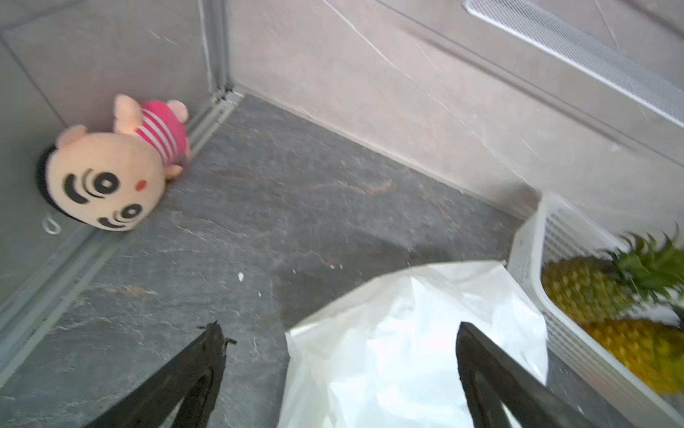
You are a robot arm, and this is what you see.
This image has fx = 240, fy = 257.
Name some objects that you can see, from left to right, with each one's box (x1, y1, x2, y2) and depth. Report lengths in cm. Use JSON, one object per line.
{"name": "plush doll", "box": [36, 95, 189, 231], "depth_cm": 26.2}
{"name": "white plastic basket", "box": [507, 193, 684, 428], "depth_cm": 49.4}

